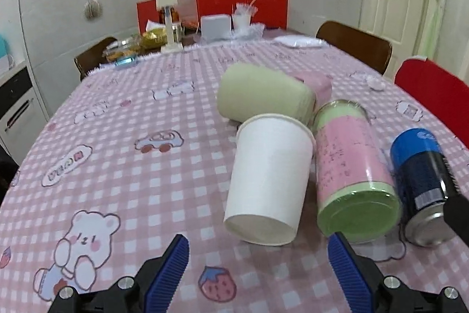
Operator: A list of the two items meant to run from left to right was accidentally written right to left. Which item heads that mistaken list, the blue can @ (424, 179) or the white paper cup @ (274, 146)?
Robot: the blue can
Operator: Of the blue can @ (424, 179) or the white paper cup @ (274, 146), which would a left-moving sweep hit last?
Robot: the white paper cup
